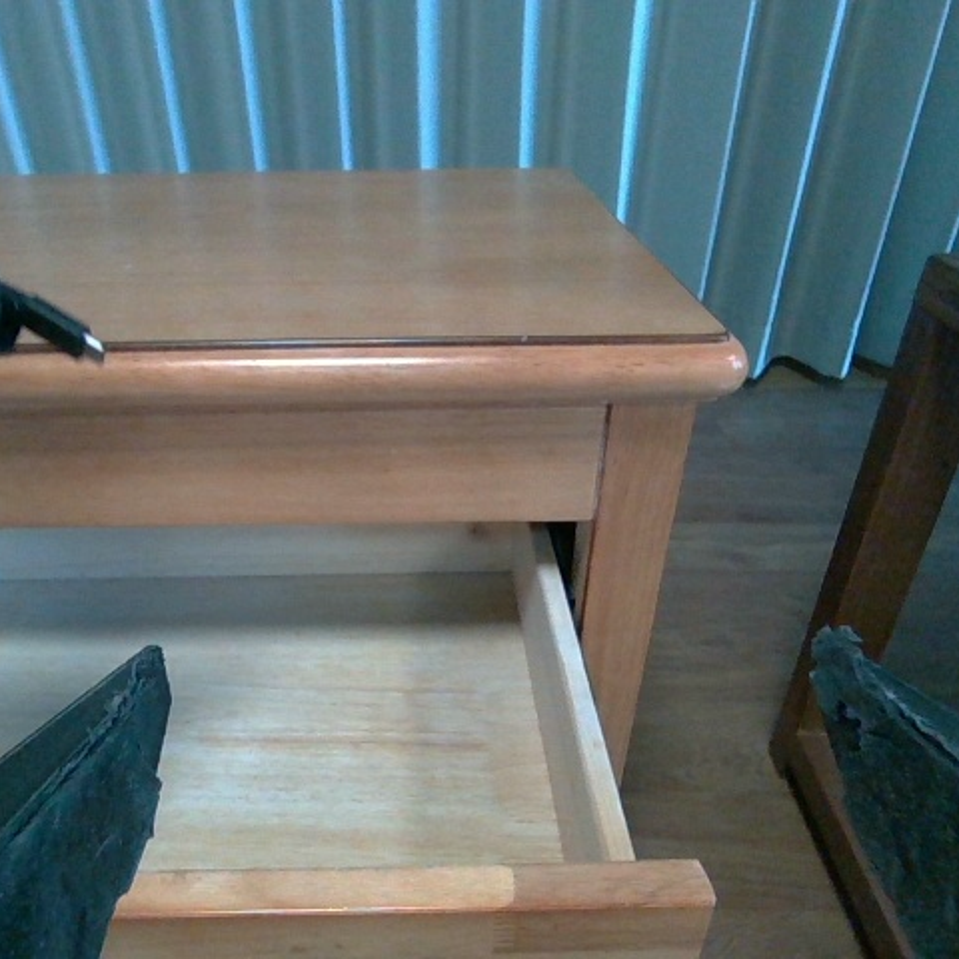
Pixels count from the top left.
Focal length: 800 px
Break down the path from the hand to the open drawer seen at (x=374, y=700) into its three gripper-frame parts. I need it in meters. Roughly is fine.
left 0.03 m, down 0.23 m, forward 0.23 m
